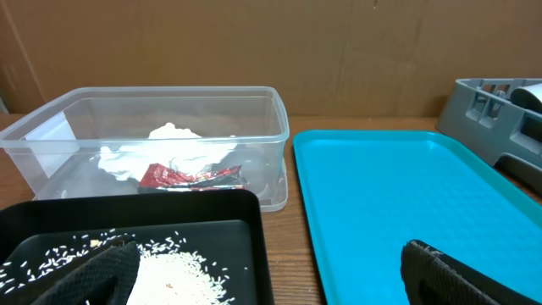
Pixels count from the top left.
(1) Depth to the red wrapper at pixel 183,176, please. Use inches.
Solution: It's 13 inches away.
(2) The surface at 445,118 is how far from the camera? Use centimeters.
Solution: The surface at 445,118 sits about 56 centimeters away.
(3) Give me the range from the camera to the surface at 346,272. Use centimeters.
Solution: Looks like 28 centimeters.
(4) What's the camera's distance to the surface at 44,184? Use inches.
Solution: The camera is 12 inches from the surface at 44,184.
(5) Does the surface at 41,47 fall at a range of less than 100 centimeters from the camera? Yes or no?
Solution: Yes.
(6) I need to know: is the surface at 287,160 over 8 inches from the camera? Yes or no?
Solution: Yes.
